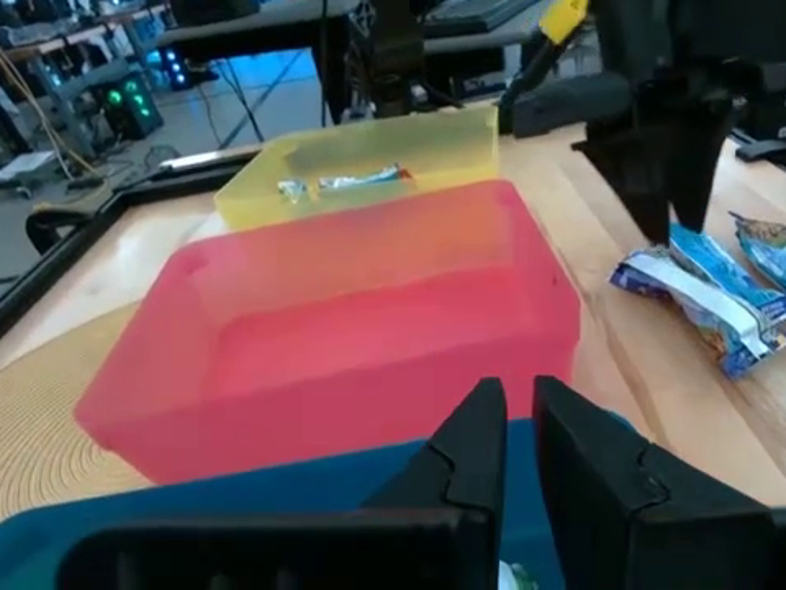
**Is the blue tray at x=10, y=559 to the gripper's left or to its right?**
left

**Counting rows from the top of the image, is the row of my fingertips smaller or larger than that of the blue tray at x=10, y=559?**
smaller

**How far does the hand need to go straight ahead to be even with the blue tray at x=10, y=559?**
2.4 in

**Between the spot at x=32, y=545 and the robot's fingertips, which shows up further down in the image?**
the spot at x=32, y=545

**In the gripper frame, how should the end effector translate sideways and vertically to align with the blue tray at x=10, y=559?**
left: 7.3 in; down: 4.3 in

